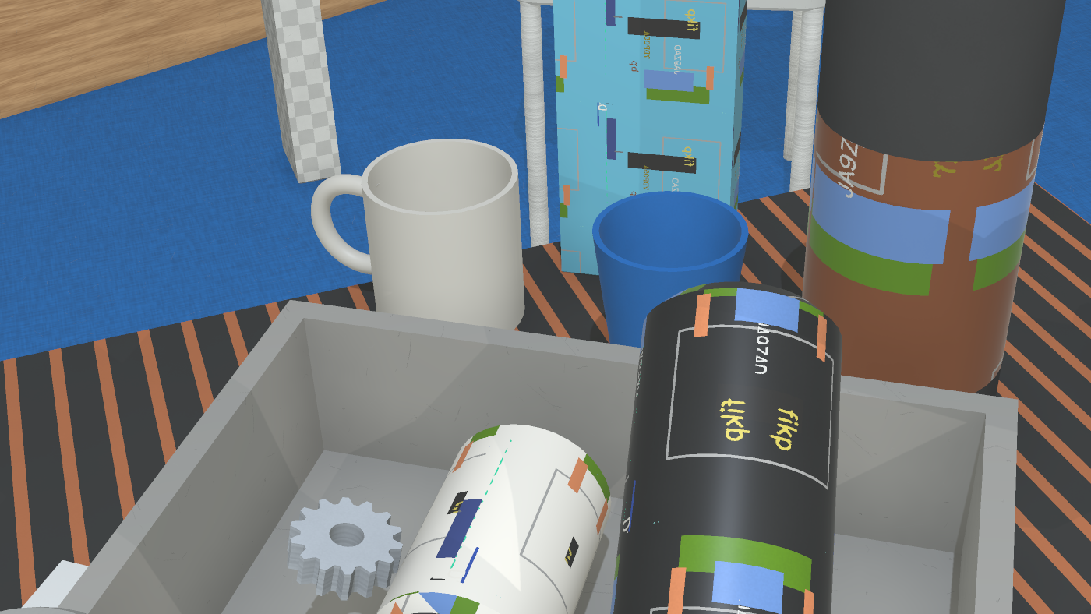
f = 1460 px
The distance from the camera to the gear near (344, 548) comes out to 51.0cm.
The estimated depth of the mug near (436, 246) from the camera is 68.6cm.
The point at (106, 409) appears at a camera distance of 69.2cm.
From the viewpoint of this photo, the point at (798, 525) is 44.1cm away.
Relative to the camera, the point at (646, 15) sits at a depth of 68.4cm.
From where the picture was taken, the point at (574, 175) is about 74.2cm away.
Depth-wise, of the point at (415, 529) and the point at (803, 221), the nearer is the point at (415, 529).
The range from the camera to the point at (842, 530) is 59.8cm.
